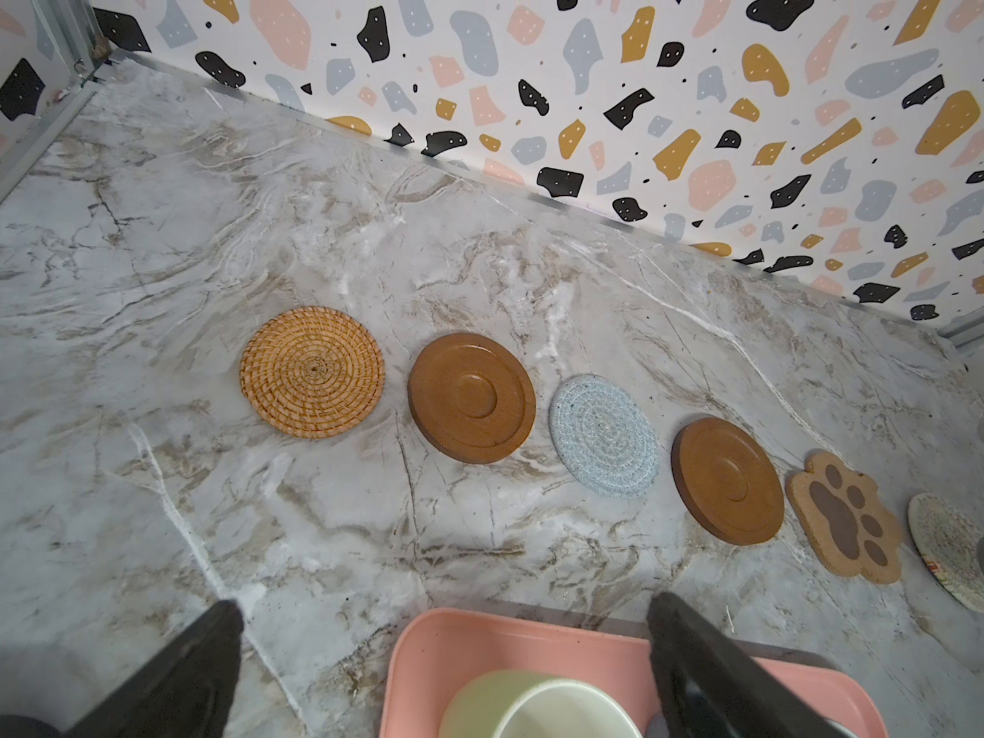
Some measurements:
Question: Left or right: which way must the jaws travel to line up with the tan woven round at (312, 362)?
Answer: Left!

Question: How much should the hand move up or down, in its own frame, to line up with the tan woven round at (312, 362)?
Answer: 40 millimetres down.

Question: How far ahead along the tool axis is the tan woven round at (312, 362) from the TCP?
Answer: 238 millimetres forward.

